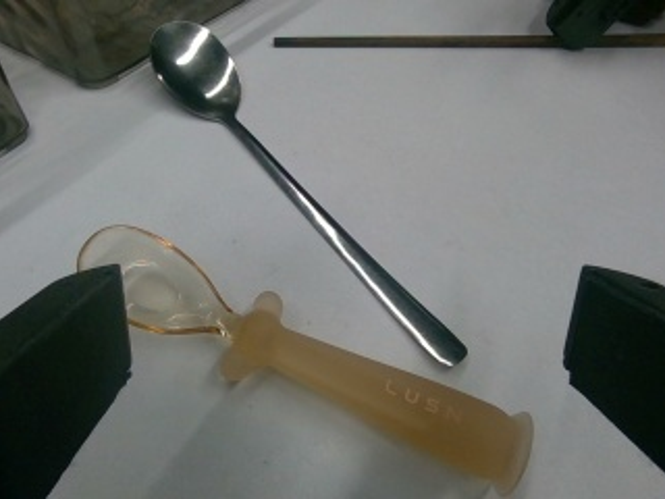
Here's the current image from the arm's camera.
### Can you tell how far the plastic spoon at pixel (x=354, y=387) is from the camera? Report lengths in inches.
I'd say 4.5 in.

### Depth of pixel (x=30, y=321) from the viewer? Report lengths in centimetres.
Approximately 6.2 cm.

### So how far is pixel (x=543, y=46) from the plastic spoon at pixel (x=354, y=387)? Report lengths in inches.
I get 9.6 in.

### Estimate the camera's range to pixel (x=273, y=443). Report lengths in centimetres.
It's roughly 11.7 cm from the lens.

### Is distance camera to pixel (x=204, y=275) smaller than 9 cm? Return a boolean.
false

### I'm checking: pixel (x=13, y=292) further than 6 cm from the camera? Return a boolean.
true

